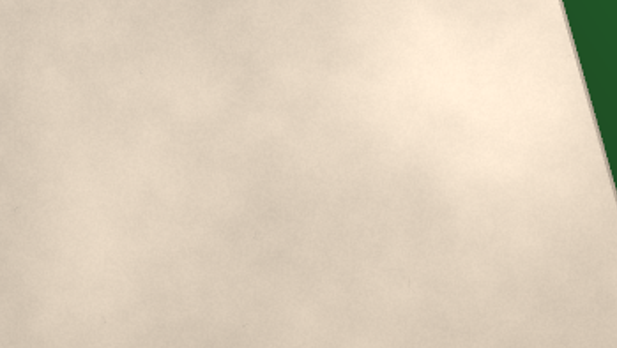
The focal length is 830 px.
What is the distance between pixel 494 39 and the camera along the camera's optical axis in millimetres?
266

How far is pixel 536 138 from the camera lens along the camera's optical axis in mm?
266

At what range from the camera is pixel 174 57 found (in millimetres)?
257

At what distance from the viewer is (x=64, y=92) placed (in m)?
0.254

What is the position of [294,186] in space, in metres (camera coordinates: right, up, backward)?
(-0.005, -0.004, -0.259)

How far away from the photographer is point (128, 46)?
0.256m

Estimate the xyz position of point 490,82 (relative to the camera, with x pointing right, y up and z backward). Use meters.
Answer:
(0.056, 0.028, -0.265)

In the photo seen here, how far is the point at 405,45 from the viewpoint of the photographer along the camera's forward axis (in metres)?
0.264

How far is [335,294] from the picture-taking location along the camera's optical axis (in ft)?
0.851

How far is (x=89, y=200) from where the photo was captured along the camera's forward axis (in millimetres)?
254

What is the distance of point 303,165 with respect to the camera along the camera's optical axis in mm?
260
